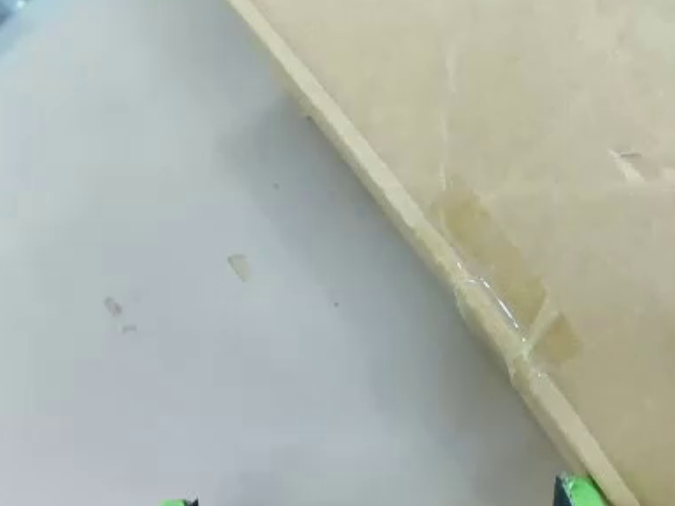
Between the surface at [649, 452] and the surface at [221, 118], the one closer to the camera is the surface at [649, 452].
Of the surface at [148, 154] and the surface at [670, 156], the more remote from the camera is the surface at [148, 154].
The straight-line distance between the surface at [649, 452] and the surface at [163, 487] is 19.4 centimetres.
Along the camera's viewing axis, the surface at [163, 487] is 24.1 centimetres out.
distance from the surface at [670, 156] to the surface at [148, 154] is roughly 22.9 centimetres
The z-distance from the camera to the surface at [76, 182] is 27.9 centimetres.
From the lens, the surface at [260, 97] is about 27.1 centimetres away.
